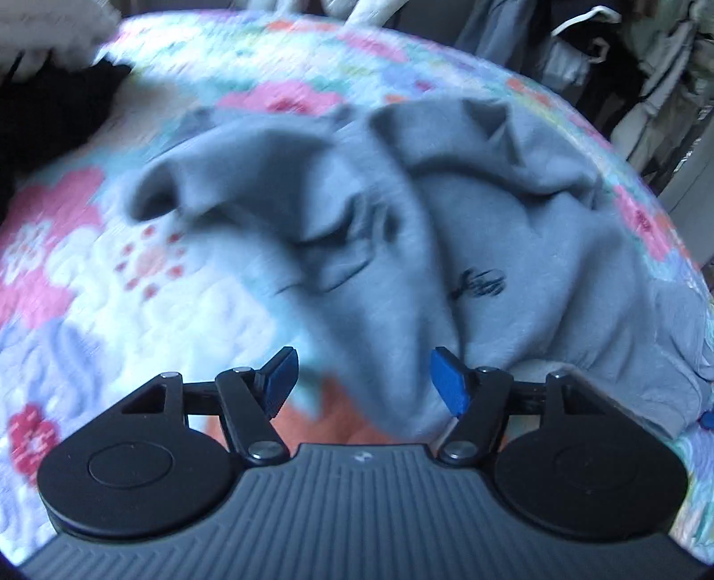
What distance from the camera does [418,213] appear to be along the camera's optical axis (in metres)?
0.203

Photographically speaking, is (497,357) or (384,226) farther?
(384,226)

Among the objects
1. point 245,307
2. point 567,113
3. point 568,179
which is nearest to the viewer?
point 245,307

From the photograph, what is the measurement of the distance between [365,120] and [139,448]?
0.785 feet

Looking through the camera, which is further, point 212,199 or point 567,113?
point 567,113

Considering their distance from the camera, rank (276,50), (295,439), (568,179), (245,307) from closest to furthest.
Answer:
(295,439), (245,307), (568,179), (276,50)

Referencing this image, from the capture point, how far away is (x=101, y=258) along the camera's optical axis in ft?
0.560

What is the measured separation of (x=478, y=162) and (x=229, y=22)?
654 millimetres

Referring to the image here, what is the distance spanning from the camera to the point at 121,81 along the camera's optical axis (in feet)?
0.983

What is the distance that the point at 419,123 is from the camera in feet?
0.797

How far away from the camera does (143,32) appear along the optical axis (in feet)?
1.472

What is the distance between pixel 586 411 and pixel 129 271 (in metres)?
0.234

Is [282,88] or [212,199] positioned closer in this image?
[212,199]

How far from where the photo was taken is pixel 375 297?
184mm

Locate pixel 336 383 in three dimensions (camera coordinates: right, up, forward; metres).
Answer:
(-0.013, -0.056, 0.170)

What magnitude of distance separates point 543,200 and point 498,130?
3.32 inches

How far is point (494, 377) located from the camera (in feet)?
0.301

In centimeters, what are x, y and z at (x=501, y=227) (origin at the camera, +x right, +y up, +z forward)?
(11.7, 4.1, 25.8)

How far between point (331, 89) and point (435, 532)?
0.426m

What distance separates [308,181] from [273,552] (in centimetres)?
20.0

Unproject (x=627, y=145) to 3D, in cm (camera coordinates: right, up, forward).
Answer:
(140.1, 69.1, 122.5)

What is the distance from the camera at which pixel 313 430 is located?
0.153m

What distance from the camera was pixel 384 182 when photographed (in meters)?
0.210
